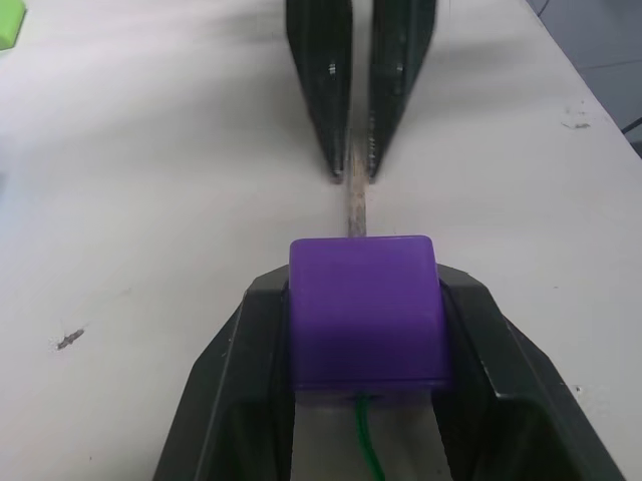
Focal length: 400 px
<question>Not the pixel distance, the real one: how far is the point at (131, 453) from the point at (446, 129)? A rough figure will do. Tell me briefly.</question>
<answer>Straight line: 5 inches.</answer>
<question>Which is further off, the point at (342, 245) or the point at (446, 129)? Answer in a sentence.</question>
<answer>The point at (446, 129) is deeper.</answer>
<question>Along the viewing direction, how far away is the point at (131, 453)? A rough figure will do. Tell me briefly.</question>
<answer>Roughly 3 inches.</answer>
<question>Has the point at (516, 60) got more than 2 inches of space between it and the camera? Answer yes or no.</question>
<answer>Yes.</answer>
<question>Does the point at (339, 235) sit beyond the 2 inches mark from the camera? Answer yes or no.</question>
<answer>Yes.</answer>
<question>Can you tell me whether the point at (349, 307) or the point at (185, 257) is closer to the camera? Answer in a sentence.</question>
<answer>Pretty sure it's the point at (349, 307).</answer>
